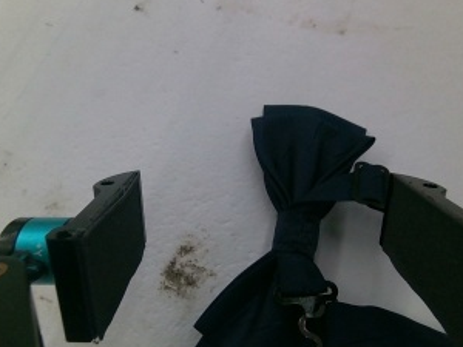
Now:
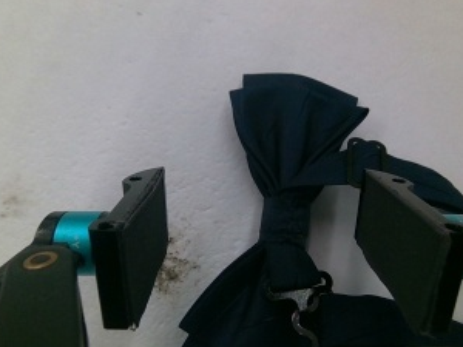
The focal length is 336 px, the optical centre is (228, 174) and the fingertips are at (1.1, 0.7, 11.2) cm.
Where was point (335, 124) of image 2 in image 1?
[345, 149]
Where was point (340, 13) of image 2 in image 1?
[351, 56]
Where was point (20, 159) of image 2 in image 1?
[64, 171]
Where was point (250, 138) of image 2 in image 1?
[267, 159]
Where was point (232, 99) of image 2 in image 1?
[253, 125]
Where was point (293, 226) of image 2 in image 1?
[303, 238]
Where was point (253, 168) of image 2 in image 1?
[269, 186]
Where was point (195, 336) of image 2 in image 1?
[207, 338]
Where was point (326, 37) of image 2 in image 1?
[338, 76]
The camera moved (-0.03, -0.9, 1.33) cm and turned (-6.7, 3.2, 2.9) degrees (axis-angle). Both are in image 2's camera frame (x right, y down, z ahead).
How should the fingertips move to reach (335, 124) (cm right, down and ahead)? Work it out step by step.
Match in image 1: (345, 149)
Lens distortion: small
Corrected for the turn = (345, 149) rotated by (6.7, -3.2, -2.9) degrees = (324, 104)
Shift in y = 104 − 124 = -20 px
Pixels from centre = 104 − 174 = -70 px
Depth = (focal length × move down − pixels from centre × move ahead) / shift = (336 × (-0.9) − (-70) × 1.33) / (-20) = (-302.4 − (-93.1)) / (-20) = -209.3 / (-20) = 10.5 cm
Right of the camera = (x − centre x) × depth / focal length = (335 − 228) × 10.5 / 336 = 3.3 cm
Down from the camera = (y − centre y) × depth / focal length = (124 − 174) × 10.5 / 336 = -1.6 cm
From the fingertips = (right, down, depth) − fingertips = (3.3, -1.6, 10.5) − (1.1, 0.7, 11.2) = (2.2, -2.3, -0.7) cm
Would closing now pinch that exact spot? no
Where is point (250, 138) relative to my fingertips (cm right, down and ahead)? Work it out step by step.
Match in image 1: (267, 159)
Lens distortion: small
Corrected for the turn = (267, 159) rotated by (6.7, -3.2, -2.9) degrees = (247, 118)
Shift in y = 118 − 138 = -20 px
Pixels from centre = 118 − 174 = -56 px
Depth = (focal length × move down − pixels from centre × move ahead) / shift = (336 × (-0.9) − (-56) × 1.33) / (-20) = (-302.4 − (-74.48)) / (-20) = -227.92 / (-20) = 11.4 cm
Right of the camera = (x − centre x) × depth / focal length = (250 − 228) × 11.4 / 336 = 0.7 cm
Down from the camera = (y − centre y) × depth / focal length = (138 − 174) × 11.4 / 336 = -1.2 cm
From the fingertips = (right, down, depth) − fingertips = (0.7, -1.2, 11.4) − (1.1, 0.7, 11.2) = (-0.4, -1.9, 0.2) cm
Would closing now pinch that exact spot? maybe
